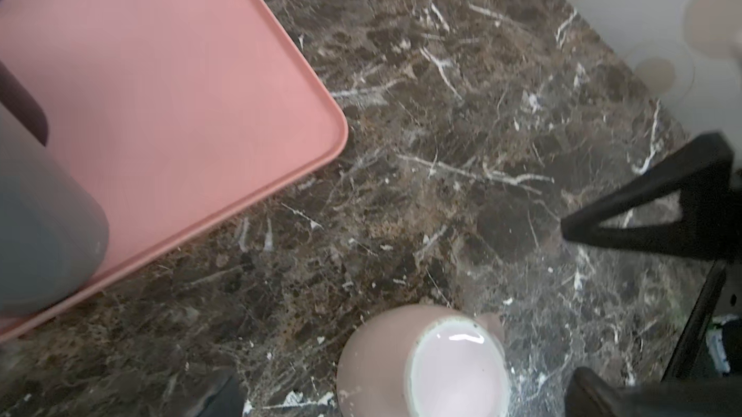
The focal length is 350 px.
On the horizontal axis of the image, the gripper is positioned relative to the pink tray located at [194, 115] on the right.
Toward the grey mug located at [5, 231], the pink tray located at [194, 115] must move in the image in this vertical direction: down.
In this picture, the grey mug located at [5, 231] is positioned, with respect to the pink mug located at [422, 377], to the left.
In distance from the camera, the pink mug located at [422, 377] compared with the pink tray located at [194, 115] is closer.
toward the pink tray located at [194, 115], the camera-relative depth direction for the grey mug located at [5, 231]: farther
